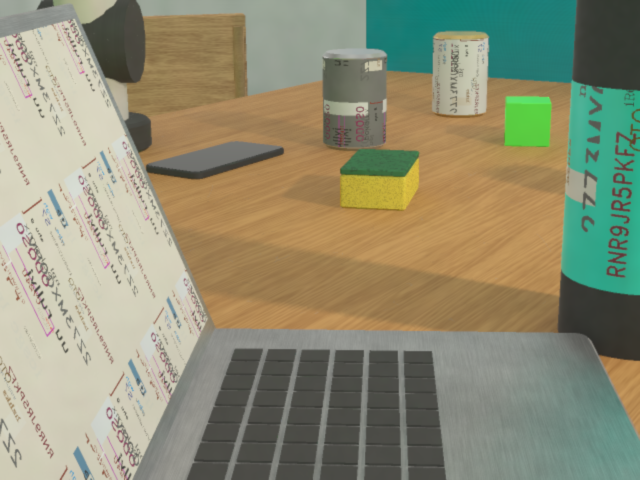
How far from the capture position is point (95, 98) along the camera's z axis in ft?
1.807

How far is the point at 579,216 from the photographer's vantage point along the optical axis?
0.596 m

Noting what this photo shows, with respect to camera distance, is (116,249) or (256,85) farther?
(256,85)

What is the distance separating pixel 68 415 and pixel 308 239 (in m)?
0.461

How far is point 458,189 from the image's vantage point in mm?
1001

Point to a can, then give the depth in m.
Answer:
(354, 99), 1.166 m

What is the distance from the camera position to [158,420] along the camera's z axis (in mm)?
478

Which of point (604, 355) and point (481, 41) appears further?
point (481, 41)

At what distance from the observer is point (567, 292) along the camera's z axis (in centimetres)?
61.7

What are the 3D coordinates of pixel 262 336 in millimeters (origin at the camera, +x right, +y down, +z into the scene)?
(-34, 56, 603)

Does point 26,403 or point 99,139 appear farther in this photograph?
point 99,139

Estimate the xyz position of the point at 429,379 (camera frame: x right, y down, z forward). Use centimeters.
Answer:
(5.7, 7.3, 54.0)

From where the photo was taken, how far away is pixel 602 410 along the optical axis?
0.505 m

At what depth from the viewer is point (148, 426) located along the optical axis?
0.464 metres

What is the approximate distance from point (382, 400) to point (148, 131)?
0.751 m

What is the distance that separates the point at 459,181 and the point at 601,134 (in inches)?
18.23

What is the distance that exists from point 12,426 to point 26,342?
4.0cm

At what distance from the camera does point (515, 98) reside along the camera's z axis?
122.1cm
